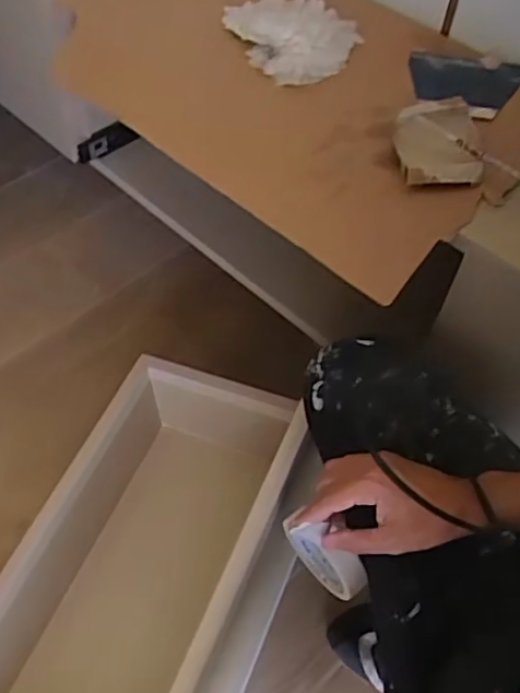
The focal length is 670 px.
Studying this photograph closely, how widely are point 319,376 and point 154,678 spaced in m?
0.499

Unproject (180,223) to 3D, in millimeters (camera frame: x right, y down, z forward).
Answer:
(-125, -192, 1052)

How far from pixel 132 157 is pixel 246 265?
284 mm

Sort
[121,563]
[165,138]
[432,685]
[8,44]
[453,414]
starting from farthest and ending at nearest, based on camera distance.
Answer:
[8,44]
[121,563]
[165,138]
[453,414]
[432,685]

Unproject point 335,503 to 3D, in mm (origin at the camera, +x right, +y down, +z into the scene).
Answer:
(65, 136, 578)

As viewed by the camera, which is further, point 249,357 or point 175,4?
point 249,357

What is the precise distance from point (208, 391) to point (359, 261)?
1.064 feet

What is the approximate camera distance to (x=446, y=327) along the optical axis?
2.532ft

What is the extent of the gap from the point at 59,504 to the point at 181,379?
0.780ft

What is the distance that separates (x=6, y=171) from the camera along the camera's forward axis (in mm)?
1396

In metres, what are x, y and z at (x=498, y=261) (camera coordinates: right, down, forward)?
(0.241, -0.085, 0.701)

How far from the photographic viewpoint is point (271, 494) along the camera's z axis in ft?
2.339

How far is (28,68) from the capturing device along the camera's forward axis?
40.69 inches

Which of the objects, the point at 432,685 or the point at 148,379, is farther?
the point at 148,379

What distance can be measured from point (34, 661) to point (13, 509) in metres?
0.244

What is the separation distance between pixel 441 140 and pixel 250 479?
1.647 feet

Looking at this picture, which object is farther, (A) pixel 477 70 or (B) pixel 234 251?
(B) pixel 234 251

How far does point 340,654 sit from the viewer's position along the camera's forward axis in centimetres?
87.3

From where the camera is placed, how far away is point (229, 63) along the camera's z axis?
855mm

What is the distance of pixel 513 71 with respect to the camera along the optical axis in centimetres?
82.6

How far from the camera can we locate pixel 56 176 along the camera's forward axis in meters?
1.441

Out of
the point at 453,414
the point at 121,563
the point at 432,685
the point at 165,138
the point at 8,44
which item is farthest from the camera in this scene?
the point at 8,44

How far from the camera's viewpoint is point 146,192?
3.586ft
